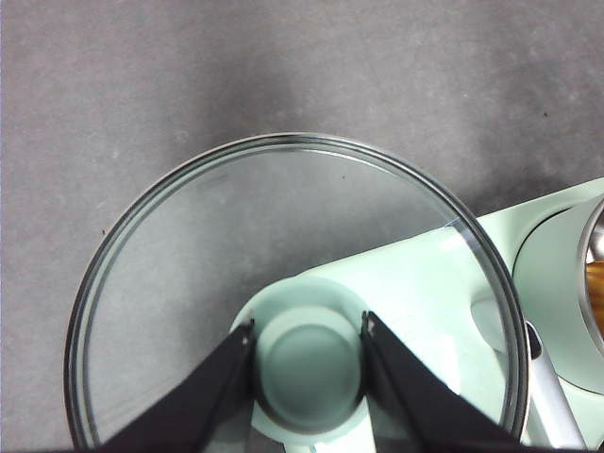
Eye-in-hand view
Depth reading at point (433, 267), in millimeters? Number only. 319
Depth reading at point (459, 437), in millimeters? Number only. 67
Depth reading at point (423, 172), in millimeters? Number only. 158
